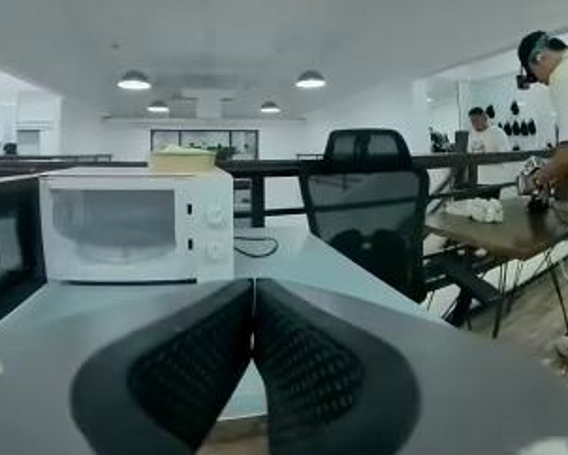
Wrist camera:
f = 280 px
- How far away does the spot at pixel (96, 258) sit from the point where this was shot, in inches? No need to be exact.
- 25 inches
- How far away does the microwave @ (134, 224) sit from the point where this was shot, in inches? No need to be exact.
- 31 inches
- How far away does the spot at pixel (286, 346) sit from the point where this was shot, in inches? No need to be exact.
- 4 inches
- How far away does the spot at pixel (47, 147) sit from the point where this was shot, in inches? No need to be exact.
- 177 inches
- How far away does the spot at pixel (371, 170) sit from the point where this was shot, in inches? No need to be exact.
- 45 inches
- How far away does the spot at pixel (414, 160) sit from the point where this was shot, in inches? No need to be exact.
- 44 inches
